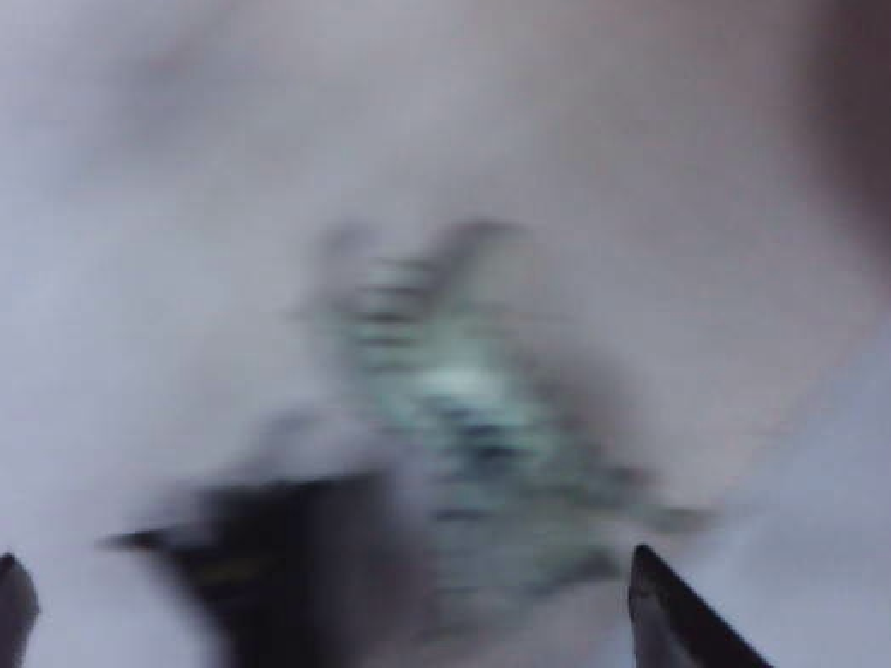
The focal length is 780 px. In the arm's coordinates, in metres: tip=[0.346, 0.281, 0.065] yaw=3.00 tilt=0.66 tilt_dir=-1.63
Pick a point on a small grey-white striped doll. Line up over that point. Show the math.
Small grey-white striped doll: at (473, 420)
Where the gripper would land: (363, 506)
Error right in the picture ~ 0.018 m
Error up in the picture ~ 0.014 m
Picture right, in the arm's axes = (cos(yaw), sin(yaw)) = (cos(3.00), sin(3.00)) = (-0.990, 0.141)
Picture up, in the arm's axes = (-sin(yaw), cos(yaw)) = (-0.141, -0.990)
Move = error right * picture right + error up * picture up = 0.018 * (-0.990, 0.141) + 0.014 * (-0.141, -0.990) = (-0.020, -0.011) m
Goal = tip + move = (0.346, 0.281) + (-0.020, -0.011) = (0.326, 0.270) m
Length of the move = sqrt((-0.020)**2 + (-0.011)**2) = 0.023 m
Lined up already (within 0.02 m)? 0.023 >= 0.02, so no
